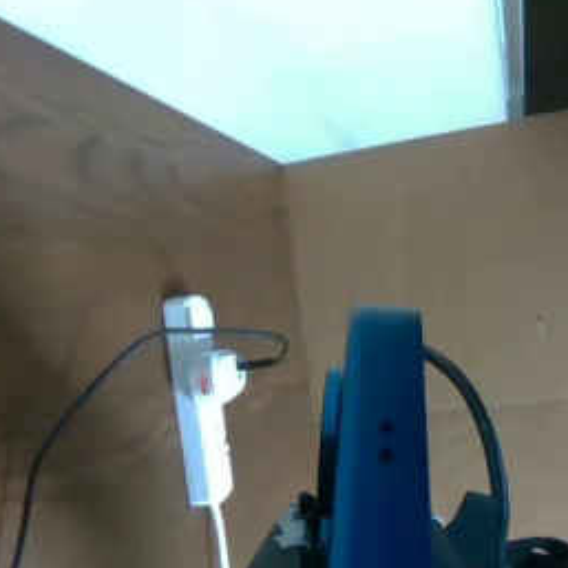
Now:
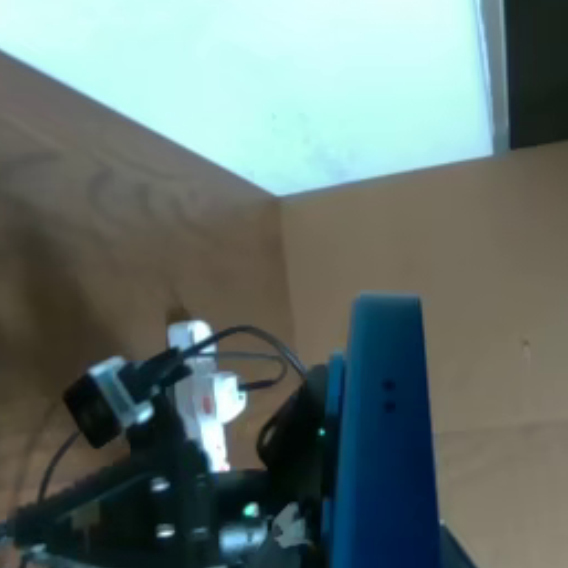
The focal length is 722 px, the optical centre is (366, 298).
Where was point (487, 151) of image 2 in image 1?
[501, 117]
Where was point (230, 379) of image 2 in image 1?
[229, 357]
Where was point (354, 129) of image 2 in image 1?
[361, 93]
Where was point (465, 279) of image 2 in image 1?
[476, 251]
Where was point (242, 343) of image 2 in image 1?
[243, 318]
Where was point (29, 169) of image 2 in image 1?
[9, 134]
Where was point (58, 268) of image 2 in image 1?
[42, 242]
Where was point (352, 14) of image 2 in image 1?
out of view
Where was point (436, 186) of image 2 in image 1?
[447, 154]
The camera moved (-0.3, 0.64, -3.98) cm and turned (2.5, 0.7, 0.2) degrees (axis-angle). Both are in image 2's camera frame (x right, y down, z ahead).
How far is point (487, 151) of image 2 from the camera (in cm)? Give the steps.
Match in image 1: (501, 117)
Lens distortion: small
Corrected for the turn = (501, 117) rotated by (-2.5, -0.7, -0.2) degrees = (490, 150)
Parallax in x = 490 - 487 = 3 px, too small to triangulate
Estimated depth ≈ 104.8 cm
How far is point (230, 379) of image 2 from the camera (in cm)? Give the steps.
Match in image 1: (229, 357)
Lens distortion: small
Corrected for the turn = (229, 357) rotated by (-2.5, -0.7, -0.2) degrees = (219, 390)
Parallax in x = 219 - 230 = -11 px
Pixels from centre = 219 - 366 = -147 px
Depth = (focal length * move right - pixels from centre * move ahead) / parallax = (722 * (-0.3) - (-147) * (-3.98)) / (-11) = (-216.6 - 585.06) / (-11) = -801.66 / (-11) = 72.9 cm
